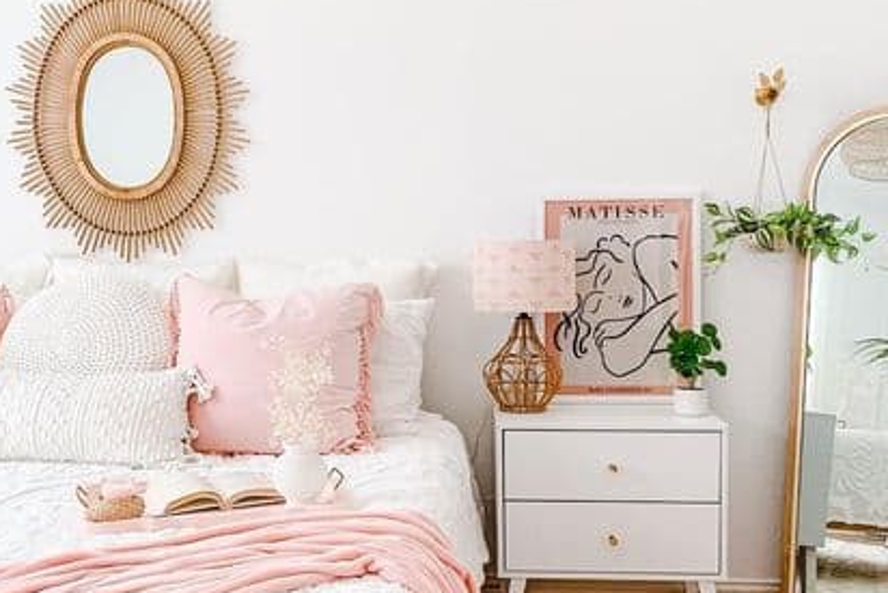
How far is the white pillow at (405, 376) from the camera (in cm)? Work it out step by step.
Opposite edges: (403, 299), (389, 435)
True size: about 39.0 cm
Size in pixels = sqrt((403 - 389)^2 + (435 - 299)^2) = 137 px
Focal length: about 1180 px
Depth = focal length * true size / size in pixels = 1180 * 39.0 / 137 = 335.9 cm
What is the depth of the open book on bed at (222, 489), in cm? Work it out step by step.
Opposite edges: (143, 497), (274, 482)
True size: about 27.1 cm
Size in pixels = sqrt((274 - 143)^2 + (497 - 482)^2) = 132 px
Depth = focal length * true size / size in pixels = 1180 * 27.1 / 132 = 242.3 cm
